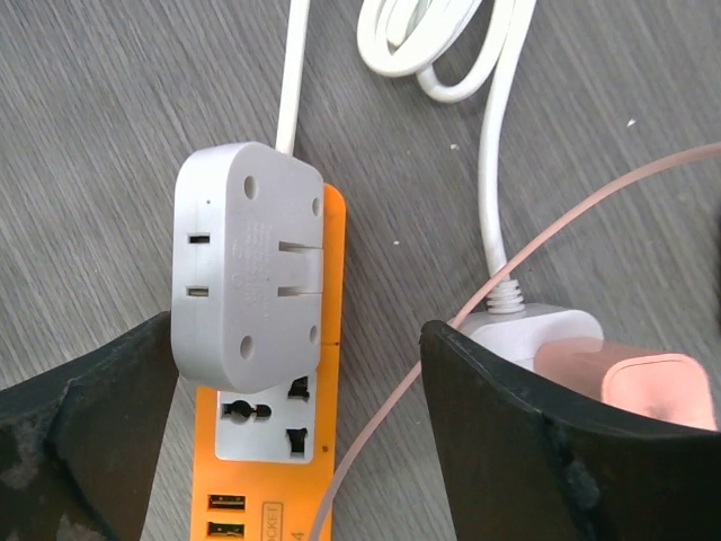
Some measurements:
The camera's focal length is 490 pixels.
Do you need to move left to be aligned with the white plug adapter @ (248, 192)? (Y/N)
Y
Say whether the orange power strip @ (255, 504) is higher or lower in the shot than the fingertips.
The orange power strip @ (255, 504) is lower in the shot.
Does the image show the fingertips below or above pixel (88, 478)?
The fingertips appear above pixel (88, 478) in the image.
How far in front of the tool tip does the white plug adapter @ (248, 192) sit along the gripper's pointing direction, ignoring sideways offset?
13 millimeters or so.
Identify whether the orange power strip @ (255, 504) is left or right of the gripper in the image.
From what I can see, left.
